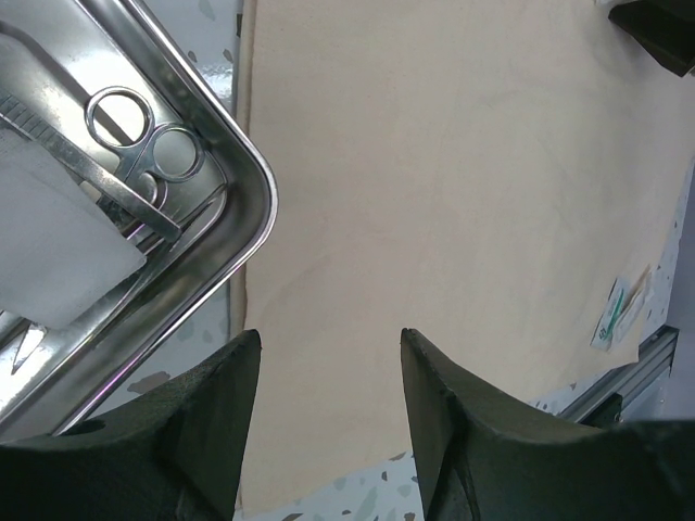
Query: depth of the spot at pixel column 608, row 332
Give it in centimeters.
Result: 55.5 centimeters
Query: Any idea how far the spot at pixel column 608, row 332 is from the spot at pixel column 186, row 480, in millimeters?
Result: 604 millimeters
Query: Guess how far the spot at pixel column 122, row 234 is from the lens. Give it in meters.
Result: 0.201 meters
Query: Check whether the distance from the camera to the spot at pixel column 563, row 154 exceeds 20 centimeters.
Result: Yep
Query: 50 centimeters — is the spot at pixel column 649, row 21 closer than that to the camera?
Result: Yep
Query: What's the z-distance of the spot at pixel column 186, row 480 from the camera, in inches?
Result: 3.1 inches
